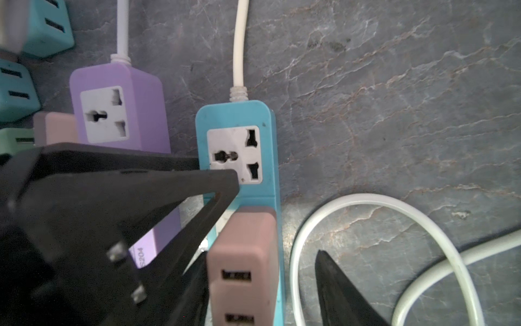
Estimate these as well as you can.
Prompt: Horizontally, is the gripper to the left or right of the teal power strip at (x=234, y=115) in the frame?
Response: right

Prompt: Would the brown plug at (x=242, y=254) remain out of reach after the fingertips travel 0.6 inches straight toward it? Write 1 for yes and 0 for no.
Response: 1

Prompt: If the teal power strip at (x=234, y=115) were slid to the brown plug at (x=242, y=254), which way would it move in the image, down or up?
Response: down

